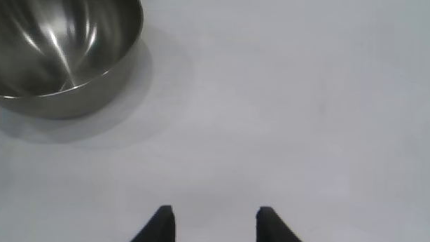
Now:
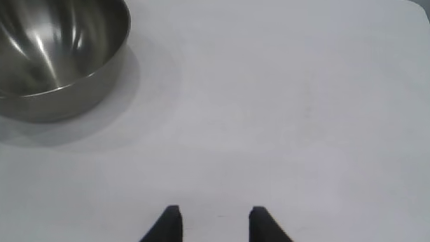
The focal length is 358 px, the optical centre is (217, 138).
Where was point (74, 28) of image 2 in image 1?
[88, 22]
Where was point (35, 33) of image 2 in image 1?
[48, 27]
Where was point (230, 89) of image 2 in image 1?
[244, 85]
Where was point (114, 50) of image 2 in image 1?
[127, 46]
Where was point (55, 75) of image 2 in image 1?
[69, 69]
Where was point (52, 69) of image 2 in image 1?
[66, 64]
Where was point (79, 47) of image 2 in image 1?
[93, 41]
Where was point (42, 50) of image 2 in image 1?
[55, 44]
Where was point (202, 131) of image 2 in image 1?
[215, 129]
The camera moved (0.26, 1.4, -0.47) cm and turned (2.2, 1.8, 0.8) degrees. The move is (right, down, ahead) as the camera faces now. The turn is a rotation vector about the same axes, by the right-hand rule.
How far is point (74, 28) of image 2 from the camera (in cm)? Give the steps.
Same point in image 1: (88, 22)
Lens distortion: small
With the camera's turn undone = (88, 22) rotated by (-2.2, -1.8, -0.8) degrees = (75, 38)
Shift in y = 38 − 28 = 10 px
Pixels from centre = 38 − 138 = -100 px
Depth = (focal length × move down − pixels from centre × move ahead) / shift = (358 × 1.4 − (-100) × (-0.47)) / 10 = (501.2 − 47) / 10 = 454.2 / 10 = 45.4 cm
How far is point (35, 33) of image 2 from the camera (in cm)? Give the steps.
Same point in image 1: (48, 27)
Lens distortion: small
With the camera's turn undone = (48, 27) rotated by (-2.2, -1.8, -0.8) degrees = (35, 43)
Shift in y = 43 − 33 = 10 px
Pixels from centre = 43 − 138 = -95 px
Depth = (focal length × move down − pixels from centre × move ahead) / shift = (358 × 1.4 − (-95) × (-0.47)) / 10 = (501.2 − 44.65) / 10 = 456.55 / 10 = 45.7 cm
